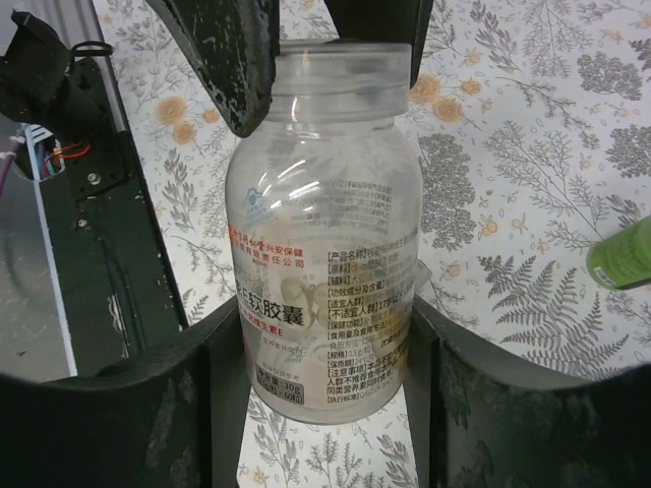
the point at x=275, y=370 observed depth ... 4.1 in
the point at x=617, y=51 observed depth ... 17.0 in
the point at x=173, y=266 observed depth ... 17.1 in
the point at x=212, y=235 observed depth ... 17.3 in
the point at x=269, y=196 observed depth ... 3.4 in
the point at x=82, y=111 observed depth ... 17.9 in
